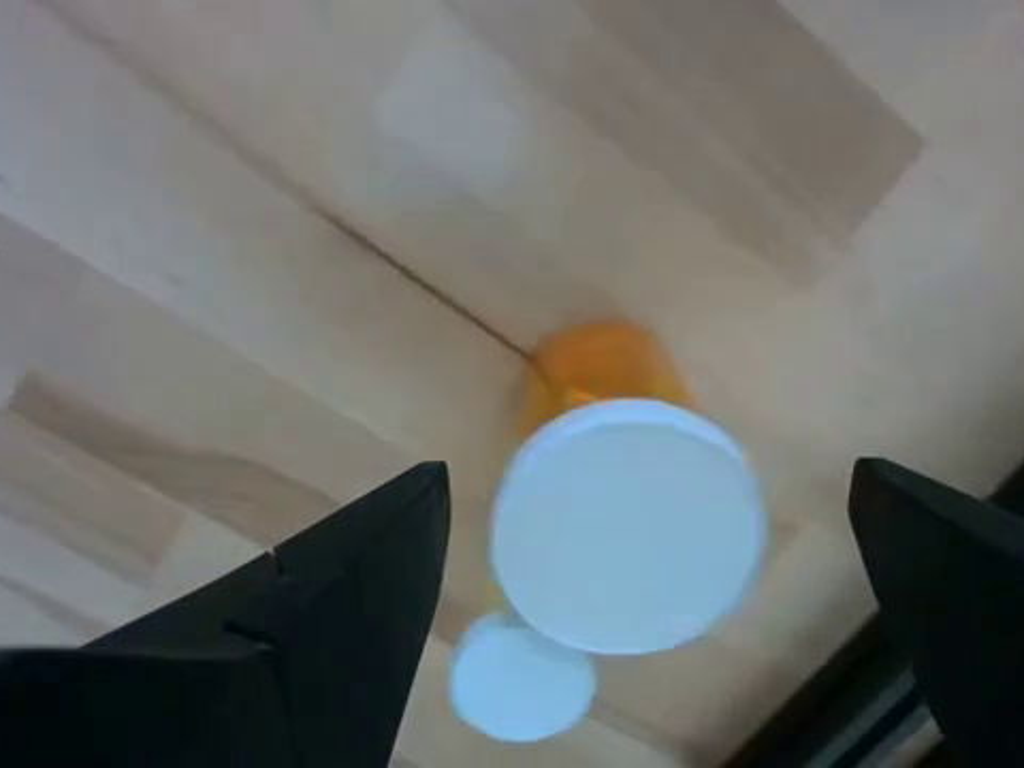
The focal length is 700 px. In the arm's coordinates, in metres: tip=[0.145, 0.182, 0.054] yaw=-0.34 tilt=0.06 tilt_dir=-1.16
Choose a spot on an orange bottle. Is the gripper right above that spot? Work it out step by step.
Orange bottle: pixel (628, 513)
Spot straight below the gripper: (670, 496)
Gap right in the image ≈ -0.006 m
Gap up in the image ≈ -0.001 m
Image right, in the arm's axes = (cos(yaw), sin(yaw)) = (cos(-0.34), sin(-0.34)) = (0.943, -0.333)
Image up, in the arm's axes = (-sin(yaw), cos(yaw)) = (0.333, 0.943)
Move = gap right × image right + gap up × image up = -0.006 × (0.943, -0.333) + (-0.001) × (0.333, 0.943) = (-0.006, 0.001) m
Target = tip + move = (0.145, 0.182) + (-0.006, 0.001) = (0.139, 0.183) m
Length of the move = √((-0.006)² + 0.001²) = 0.006 m
Lined up (within 0.02 m)? 0.006 < 0.02, so yes
